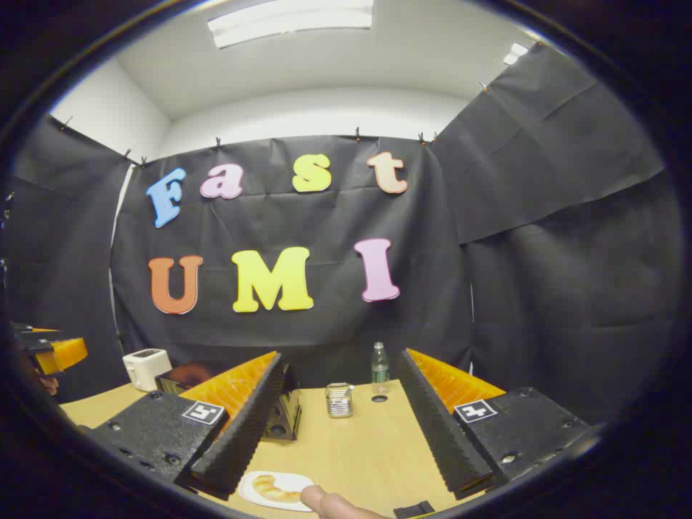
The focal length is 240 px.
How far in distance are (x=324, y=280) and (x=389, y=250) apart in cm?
32.9

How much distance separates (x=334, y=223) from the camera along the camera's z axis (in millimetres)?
1051

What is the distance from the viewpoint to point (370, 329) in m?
0.948

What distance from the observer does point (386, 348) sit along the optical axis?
926 mm

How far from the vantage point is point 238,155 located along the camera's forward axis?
1.060 meters

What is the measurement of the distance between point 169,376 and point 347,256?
2.839 feet

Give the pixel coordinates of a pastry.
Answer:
(272,488)

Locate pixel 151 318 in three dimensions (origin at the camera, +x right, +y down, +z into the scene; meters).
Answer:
(-0.975, 0.328, 0.813)

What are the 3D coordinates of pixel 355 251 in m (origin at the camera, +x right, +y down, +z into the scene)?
(0.043, -0.042, 1.021)

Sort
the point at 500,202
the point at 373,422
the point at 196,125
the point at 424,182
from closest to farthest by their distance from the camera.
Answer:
the point at 373,422, the point at 500,202, the point at 424,182, the point at 196,125

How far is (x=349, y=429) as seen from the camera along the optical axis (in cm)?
46.5

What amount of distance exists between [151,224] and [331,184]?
102.4cm

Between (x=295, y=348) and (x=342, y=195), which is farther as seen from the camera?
(x=342, y=195)

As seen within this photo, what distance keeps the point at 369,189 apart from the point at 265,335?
90.6 cm

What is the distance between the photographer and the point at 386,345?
3.049 ft

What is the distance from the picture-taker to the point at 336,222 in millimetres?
1050

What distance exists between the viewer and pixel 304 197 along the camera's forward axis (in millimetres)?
1051

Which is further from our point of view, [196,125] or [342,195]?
[196,125]
